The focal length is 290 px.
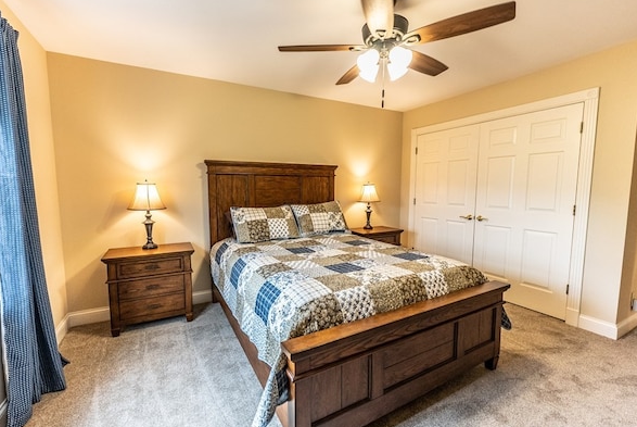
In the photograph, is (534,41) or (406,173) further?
(406,173)

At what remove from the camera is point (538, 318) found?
115 inches

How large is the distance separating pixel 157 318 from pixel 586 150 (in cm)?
421

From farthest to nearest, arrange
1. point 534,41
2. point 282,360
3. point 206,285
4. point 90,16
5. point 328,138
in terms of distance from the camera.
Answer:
point 328,138
point 206,285
point 534,41
point 90,16
point 282,360

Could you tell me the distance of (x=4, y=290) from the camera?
4.73 feet

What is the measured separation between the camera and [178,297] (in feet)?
8.75

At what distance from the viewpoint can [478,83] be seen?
330 cm

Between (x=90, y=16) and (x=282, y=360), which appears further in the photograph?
(x=90, y=16)

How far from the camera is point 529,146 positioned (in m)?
3.07

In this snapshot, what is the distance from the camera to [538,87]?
2.98 m

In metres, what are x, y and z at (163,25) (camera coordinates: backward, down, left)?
(-2.09, -1.40, 1.16)

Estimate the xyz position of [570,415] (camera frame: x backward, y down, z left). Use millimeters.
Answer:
(-1691, 1155, -1435)

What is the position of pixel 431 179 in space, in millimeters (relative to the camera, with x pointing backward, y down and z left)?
(-4132, -477, -1591)

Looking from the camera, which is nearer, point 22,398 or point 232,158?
point 22,398

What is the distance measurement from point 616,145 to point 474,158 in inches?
48.2

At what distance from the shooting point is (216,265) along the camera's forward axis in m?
2.81

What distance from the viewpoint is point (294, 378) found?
1.25 meters

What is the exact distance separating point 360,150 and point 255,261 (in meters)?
2.67

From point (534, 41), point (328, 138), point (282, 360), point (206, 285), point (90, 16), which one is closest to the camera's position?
point (282, 360)

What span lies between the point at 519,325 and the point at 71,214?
4346mm

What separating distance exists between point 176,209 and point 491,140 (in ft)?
11.9

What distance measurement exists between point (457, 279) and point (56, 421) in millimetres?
2538

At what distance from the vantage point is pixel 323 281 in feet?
5.46
